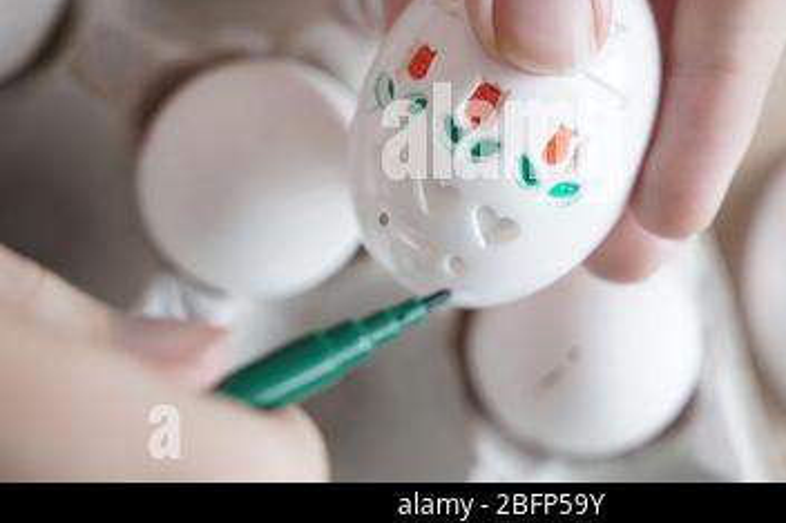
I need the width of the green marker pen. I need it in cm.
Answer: 0.8 cm
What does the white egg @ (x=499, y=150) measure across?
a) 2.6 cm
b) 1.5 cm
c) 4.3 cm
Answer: c) 4.3 cm
